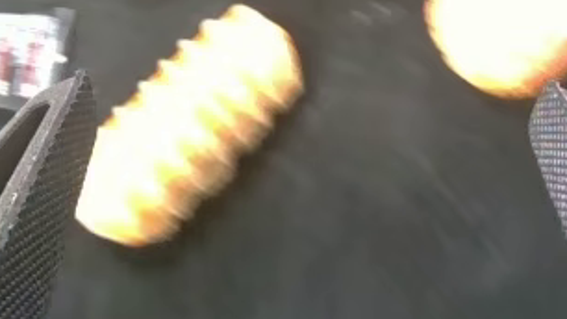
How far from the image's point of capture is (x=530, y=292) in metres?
0.282

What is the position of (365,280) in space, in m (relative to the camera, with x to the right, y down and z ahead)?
(0.040, 0.059, 0.299)

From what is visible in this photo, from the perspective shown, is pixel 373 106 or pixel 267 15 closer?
pixel 373 106

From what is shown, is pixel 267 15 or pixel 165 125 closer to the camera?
pixel 165 125

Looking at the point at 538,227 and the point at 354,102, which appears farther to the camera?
the point at 354,102

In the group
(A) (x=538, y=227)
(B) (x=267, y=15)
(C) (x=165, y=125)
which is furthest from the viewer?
(B) (x=267, y=15)

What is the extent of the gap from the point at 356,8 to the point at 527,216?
145mm

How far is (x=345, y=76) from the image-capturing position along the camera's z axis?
1.091ft

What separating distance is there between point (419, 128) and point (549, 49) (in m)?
0.074

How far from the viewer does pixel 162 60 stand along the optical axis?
36.1cm

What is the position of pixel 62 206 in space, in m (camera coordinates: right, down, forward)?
(-0.039, 0.008, 0.106)

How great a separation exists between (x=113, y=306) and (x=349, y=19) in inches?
8.05

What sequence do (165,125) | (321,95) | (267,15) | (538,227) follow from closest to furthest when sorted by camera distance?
1. (538,227)
2. (165,125)
3. (321,95)
4. (267,15)

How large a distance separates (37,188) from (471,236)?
24.0cm

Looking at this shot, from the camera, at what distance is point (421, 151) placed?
31.2 cm

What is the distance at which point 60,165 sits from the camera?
0.105m

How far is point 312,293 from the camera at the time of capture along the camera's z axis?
0.303 meters

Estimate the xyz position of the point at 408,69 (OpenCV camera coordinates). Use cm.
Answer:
(6.8, -4.9, 32.6)

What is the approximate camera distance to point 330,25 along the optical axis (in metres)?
0.344

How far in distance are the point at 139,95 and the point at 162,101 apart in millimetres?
46

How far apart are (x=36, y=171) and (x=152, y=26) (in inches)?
11.41

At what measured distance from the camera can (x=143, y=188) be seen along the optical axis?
11.87 inches

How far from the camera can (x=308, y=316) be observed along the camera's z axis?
0.300m
